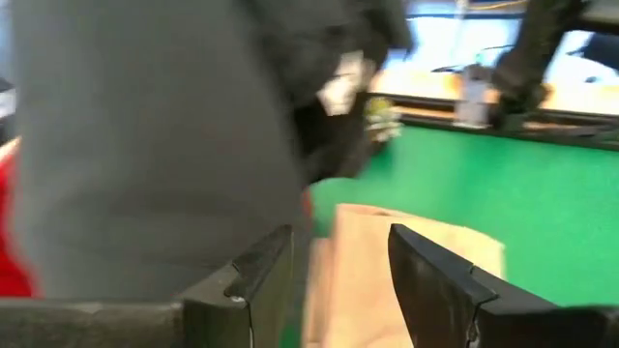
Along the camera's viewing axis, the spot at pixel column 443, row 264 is 0.075 metres out.
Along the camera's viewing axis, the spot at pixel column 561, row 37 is 0.441 metres out.
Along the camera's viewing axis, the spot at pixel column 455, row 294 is 0.069 metres out.
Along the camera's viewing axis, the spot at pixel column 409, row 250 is 0.090 metres out.
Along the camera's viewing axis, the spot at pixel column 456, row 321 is 0.069 metres out.
